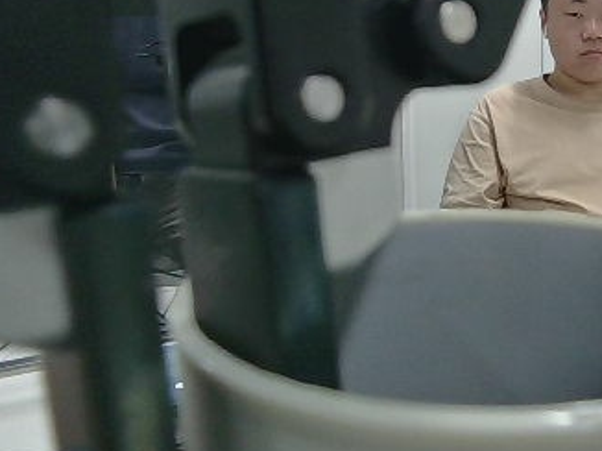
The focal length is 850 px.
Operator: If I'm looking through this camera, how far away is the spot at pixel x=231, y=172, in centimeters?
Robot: 11.5 cm
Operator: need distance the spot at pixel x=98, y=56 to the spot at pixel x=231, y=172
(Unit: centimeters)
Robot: 2.5 cm
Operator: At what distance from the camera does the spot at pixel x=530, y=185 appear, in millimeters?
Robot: 1620 mm
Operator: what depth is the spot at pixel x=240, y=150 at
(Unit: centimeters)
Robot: 11.0 cm
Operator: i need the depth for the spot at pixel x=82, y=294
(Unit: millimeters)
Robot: 105 mm
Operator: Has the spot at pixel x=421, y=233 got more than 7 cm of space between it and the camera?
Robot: yes
